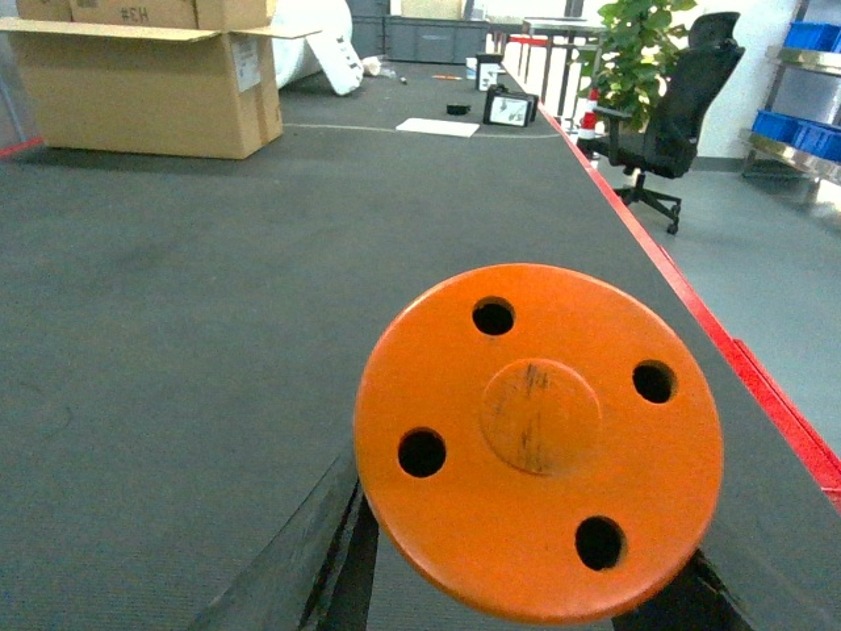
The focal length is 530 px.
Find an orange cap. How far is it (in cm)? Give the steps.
Pixel: (538, 454)
Edge pixels: (355, 443), (722, 443)
Size in the image = 722 − 355 = 367 px
True size ≈ 4.7 cm
Depth = focal length × true size / size in the image = 530 × 4.7 / 367 = 6.8 cm
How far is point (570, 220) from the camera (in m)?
0.938
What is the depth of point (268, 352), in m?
0.556
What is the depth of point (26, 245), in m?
0.759
